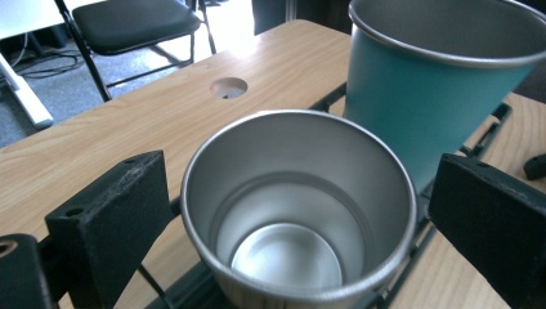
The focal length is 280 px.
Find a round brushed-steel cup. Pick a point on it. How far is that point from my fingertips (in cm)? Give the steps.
Where the fingertips would meet: pixel (298, 170), depth ~ 11.2 cm
Round brushed-steel cup: pixel (298, 209), depth ~ 15.1 cm
Ahead = object depth - fingertip depth = 15.1 - 11.2 = 3.9 cm
Right of the fingertips ~ 0.4 cm
Down from the fingertips ~ 2.3 cm
Distance = sqrt(ahead**2 + right**2 + down**2) = sqrt(3.9**2 + 0.4**2 + 2.3**2) = 4.5 cm
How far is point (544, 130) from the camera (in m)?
0.311
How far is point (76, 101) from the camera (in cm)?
133.7
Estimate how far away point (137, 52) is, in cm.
167.6
